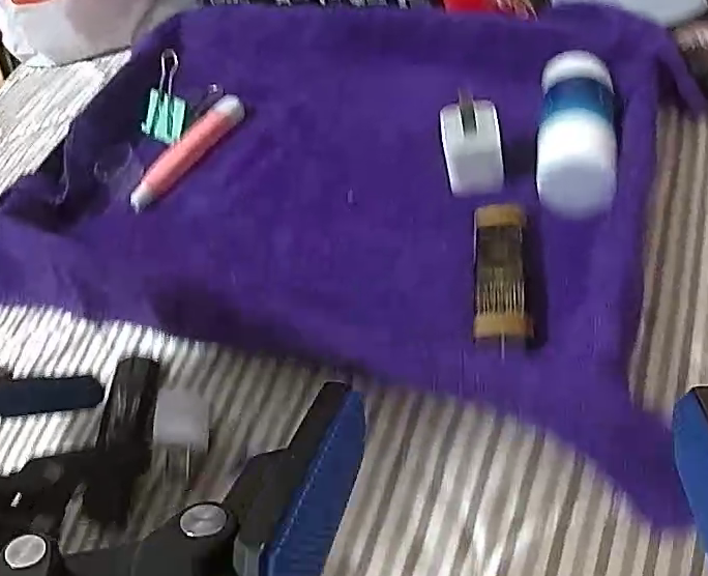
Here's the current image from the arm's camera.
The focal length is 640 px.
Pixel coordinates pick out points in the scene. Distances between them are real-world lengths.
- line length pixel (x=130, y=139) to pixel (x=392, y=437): 26.7 cm.
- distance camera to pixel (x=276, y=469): 9.4 cm.
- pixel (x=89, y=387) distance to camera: 27.0 cm.
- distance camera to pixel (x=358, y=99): 35.5 cm.
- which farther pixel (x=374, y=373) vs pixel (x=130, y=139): Pixel (x=130, y=139).
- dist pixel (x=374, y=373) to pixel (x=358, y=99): 18.6 cm.
